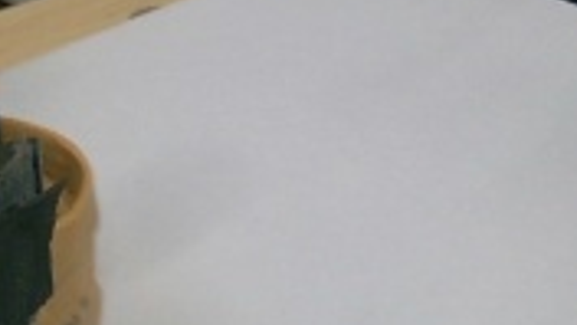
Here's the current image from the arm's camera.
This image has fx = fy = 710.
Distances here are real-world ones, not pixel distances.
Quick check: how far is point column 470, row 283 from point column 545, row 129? Best guess: 15 centimetres.
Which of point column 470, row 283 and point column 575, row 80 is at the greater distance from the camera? My answer is point column 575, row 80.
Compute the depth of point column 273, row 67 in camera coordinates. Approximately 44 centimetres.
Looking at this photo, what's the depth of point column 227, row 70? 43 centimetres.
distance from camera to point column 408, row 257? It's about 32 centimetres away.
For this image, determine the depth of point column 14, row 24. Its depth is about 48 centimetres.
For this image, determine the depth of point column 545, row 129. Roughly 42 centimetres from the viewpoint.
